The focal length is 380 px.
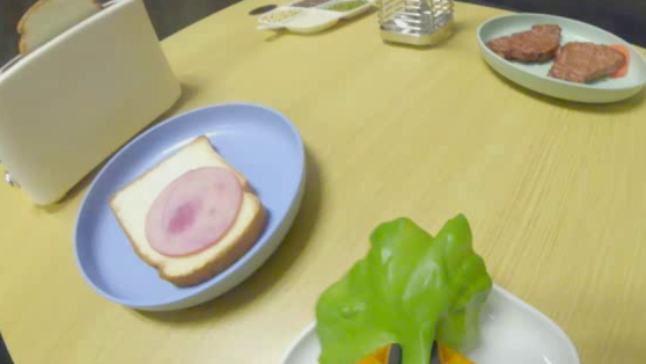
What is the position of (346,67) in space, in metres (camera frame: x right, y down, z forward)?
(0.022, -0.155, 0.434)

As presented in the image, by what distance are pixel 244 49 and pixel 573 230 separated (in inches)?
20.07

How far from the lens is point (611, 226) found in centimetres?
21.3

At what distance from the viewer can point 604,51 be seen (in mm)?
330

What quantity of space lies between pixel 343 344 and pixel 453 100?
0.944ft

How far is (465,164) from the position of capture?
0.947 ft

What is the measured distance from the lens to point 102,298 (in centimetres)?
26.8

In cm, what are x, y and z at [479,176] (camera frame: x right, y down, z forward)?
(12.1, -0.6, 27.6)

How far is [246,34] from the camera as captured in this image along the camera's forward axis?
0.590 m

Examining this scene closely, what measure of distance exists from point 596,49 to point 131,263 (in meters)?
0.533

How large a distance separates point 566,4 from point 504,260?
0.572 meters

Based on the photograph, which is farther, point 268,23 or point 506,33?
point 268,23

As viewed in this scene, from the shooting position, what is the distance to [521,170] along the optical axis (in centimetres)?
27.0

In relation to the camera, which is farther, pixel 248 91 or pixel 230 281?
pixel 248 91

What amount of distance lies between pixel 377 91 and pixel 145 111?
0.260m

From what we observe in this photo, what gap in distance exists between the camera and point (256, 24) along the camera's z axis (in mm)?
616

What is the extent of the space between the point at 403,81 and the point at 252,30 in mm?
343

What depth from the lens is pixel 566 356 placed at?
0.489ft

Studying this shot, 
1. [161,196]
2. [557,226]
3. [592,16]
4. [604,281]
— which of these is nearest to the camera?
[604,281]

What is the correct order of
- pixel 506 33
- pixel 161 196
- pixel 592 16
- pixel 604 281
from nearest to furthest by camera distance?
1. pixel 604 281
2. pixel 161 196
3. pixel 506 33
4. pixel 592 16

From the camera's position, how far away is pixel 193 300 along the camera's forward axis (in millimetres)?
217

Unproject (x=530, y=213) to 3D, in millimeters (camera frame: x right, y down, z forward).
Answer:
(147, 25, 241)
